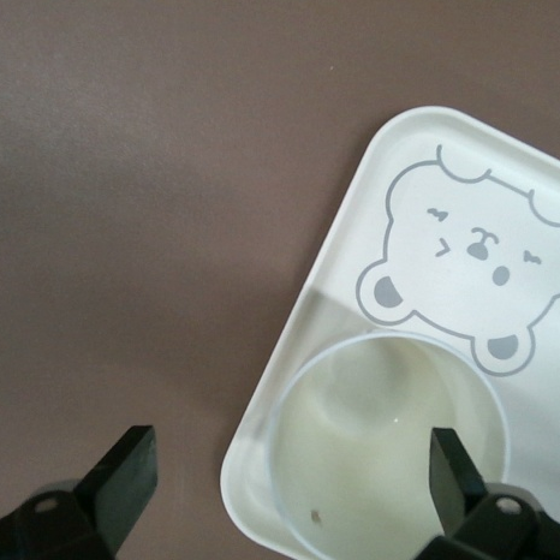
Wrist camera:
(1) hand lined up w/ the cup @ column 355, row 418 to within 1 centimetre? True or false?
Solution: False
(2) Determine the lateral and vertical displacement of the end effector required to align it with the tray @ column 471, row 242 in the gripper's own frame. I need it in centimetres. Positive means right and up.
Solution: 8.2, 7.3
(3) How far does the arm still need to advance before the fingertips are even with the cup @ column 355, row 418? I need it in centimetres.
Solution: 5.8
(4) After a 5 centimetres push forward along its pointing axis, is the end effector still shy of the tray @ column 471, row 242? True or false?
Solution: True
